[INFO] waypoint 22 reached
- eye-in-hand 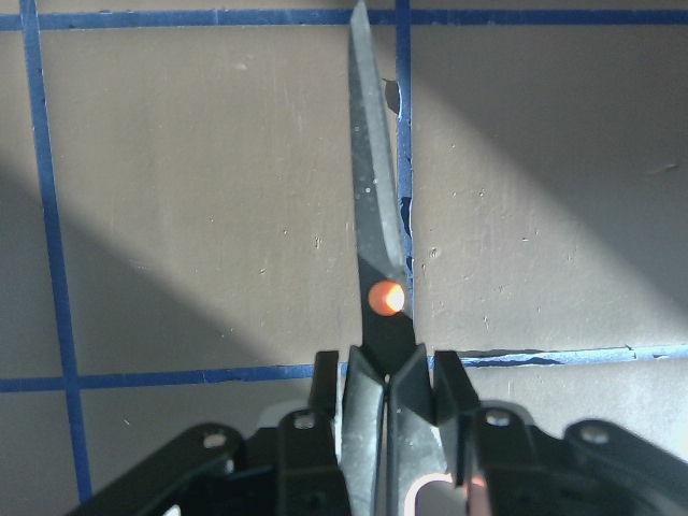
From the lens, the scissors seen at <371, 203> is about 0.14 m away.
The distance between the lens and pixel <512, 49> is 0.34 m.
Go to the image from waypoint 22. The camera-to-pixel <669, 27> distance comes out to 0.34 m.
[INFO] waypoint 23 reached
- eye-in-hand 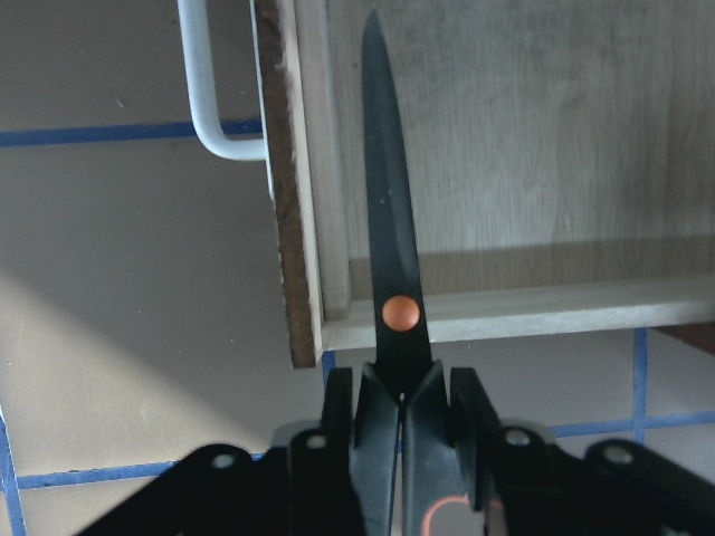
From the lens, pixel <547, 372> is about 0.39 m away.
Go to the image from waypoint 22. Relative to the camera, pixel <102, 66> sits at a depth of 0.32 m.
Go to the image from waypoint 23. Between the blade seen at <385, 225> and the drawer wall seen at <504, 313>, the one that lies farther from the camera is the drawer wall.
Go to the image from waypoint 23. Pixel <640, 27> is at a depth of 0.24 m.
